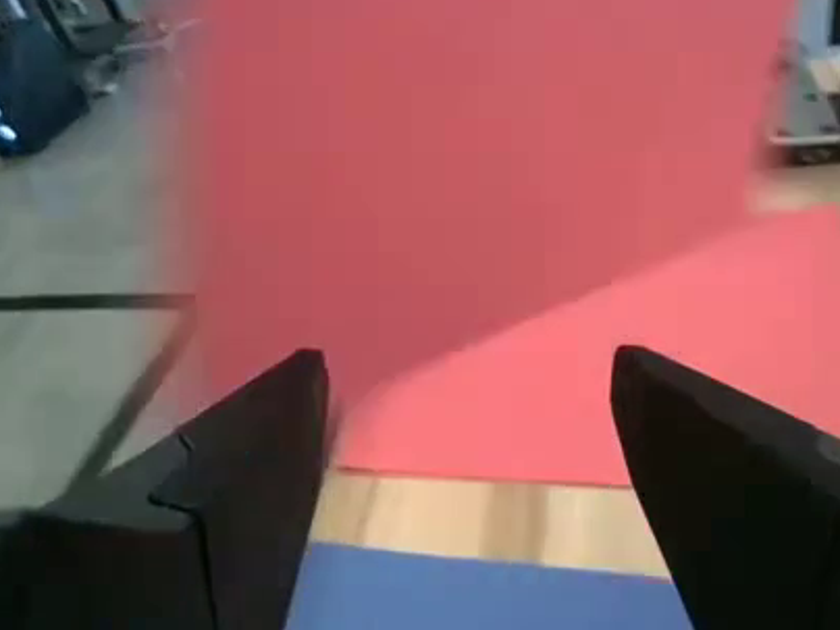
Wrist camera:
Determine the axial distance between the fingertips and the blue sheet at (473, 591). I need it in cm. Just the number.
14.8

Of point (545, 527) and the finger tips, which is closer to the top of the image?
the finger tips

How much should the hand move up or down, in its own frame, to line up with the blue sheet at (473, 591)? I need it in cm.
19.7 down

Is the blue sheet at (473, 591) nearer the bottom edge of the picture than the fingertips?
yes

